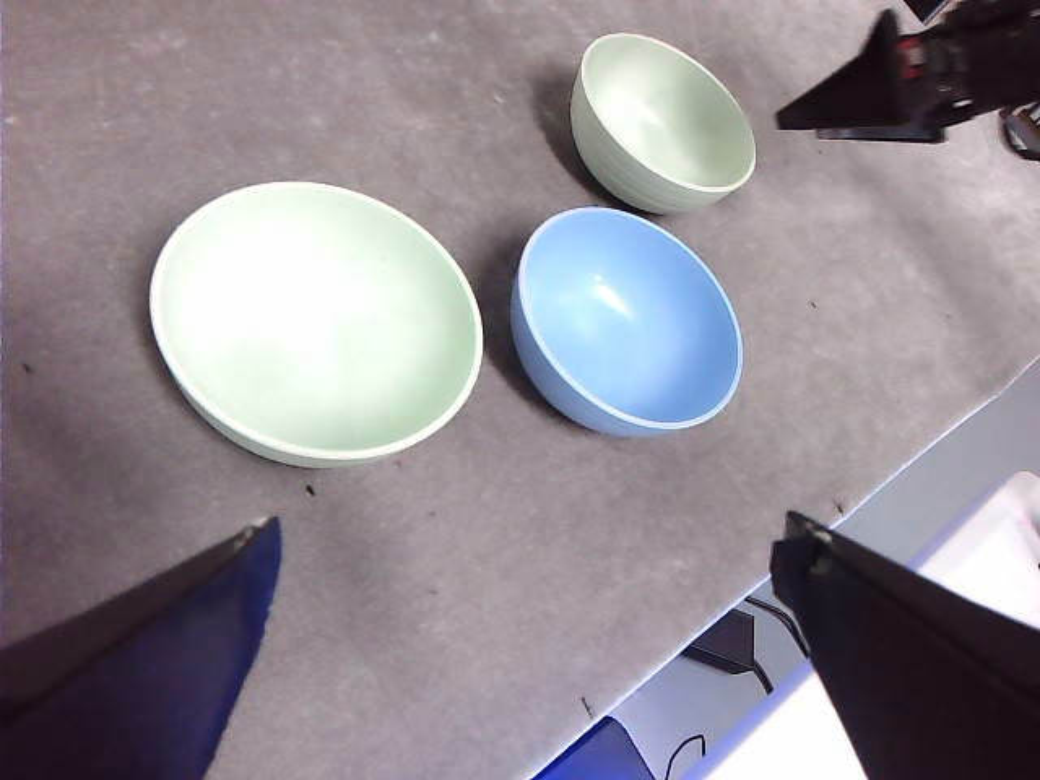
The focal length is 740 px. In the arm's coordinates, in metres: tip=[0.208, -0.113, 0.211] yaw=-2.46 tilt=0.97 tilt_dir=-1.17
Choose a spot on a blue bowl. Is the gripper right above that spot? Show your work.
Blue bowl: pixel (626, 332)
Where the gripper would land: (342, 716)
Gap right in the image ≈ 0.143 m
Gap up in the image ≈ 0.222 m
Image right, in the arm's axes = (cos(yaw), sin(yaw)) = (cos(-2.46), sin(-2.46)) = (-0.777, -0.630)
Image up, in the arm's axes = (-sin(yaw), cos(yaw)) = (0.630, -0.777)
Move = gap right × image right + gap up × image up = 0.143 × (-0.777, -0.630) + 0.222 × (0.630, -0.777) = (0.029, -0.263) m
Goal = tip + move = (0.208, -0.113) + (0.029, -0.263) = (0.237, -0.376) m
Distance to move = √(0.029² + (-0.263)²) = 0.265 m
Lined up (within 0.02 m)? 0.265 ≥ 0.02, so no
